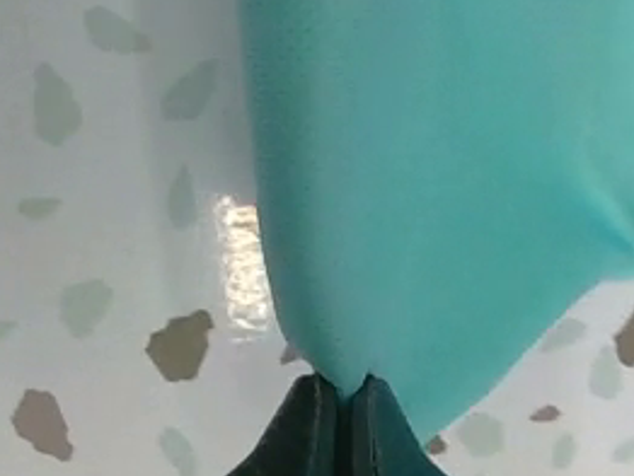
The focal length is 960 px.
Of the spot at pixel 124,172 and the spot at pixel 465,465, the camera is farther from the spot at pixel 465,465.
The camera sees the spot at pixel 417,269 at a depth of 223 mm.
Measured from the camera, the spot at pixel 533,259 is 240 mm away.
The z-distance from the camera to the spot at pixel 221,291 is 230 mm.
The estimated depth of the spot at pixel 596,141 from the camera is 236 mm.
